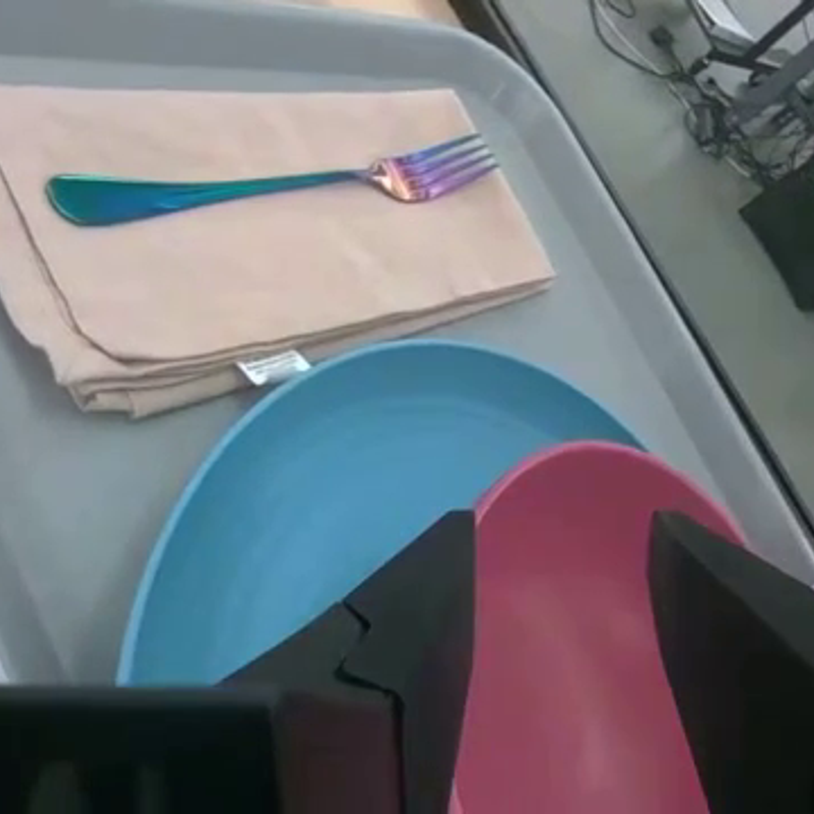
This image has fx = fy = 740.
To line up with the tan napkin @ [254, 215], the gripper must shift left.
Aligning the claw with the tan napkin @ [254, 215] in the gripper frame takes 10.3 cm left and 2.7 cm up.
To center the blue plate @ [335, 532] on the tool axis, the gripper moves 6.3 cm left and 6.9 cm down.
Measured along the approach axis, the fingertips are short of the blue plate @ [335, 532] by 12.0 cm.
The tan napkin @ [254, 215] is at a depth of 28.2 cm.
